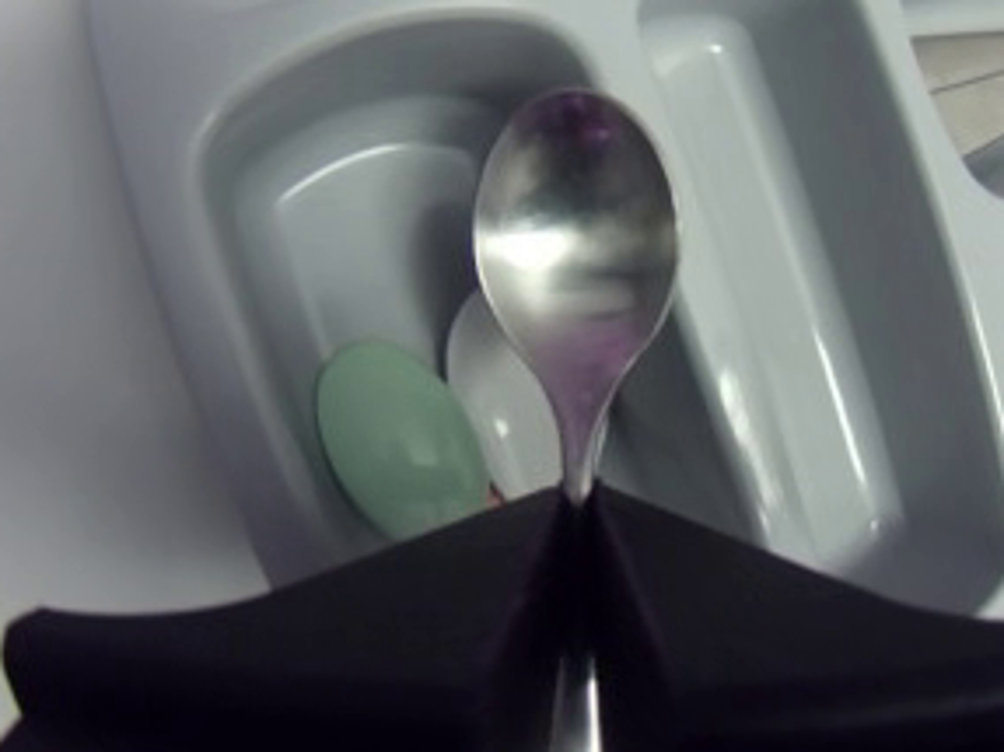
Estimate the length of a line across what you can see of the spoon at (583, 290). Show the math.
Real span ≈ 2.6 cm
Edge pixels: (496, 325), (675, 254)
Apparent span = √((675 - 496)² + (325 - 254)²) = 193 px
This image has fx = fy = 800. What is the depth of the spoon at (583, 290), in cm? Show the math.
Distance = focal length × real span / apparent span = 800 × 2.6 / 193 = 10.8 cm
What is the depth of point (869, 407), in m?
0.15
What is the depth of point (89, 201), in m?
0.12
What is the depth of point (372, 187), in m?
0.13
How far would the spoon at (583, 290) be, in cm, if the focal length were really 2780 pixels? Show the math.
Distance = focal length × real span / apparent span = 2780 × 2.6 / 193 = 37.5 cm
